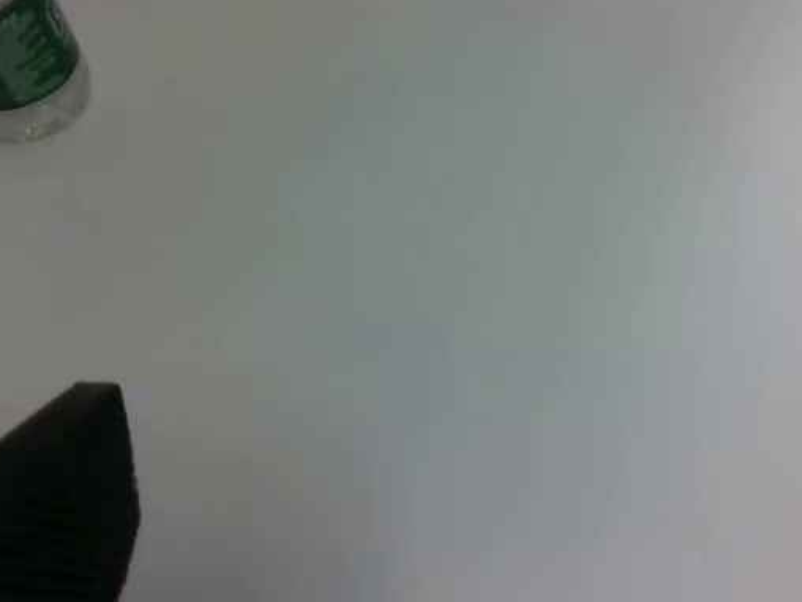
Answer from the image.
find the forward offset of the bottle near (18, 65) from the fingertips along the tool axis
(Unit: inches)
The bottle near (18, 65): 9.9 inches.
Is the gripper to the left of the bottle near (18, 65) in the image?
nope
